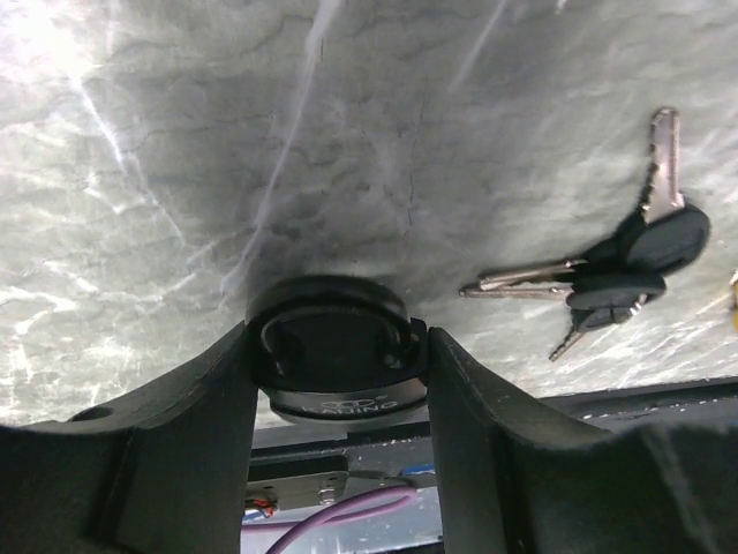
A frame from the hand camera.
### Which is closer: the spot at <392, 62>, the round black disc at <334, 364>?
the spot at <392, 62>

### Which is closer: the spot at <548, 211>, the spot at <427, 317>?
the spot at <548, 211>

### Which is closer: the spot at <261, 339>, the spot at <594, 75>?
the spot at <594, 75>

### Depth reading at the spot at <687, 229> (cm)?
13 cm

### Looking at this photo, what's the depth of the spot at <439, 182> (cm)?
12 cm

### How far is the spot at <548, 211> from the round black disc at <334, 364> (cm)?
8 cm

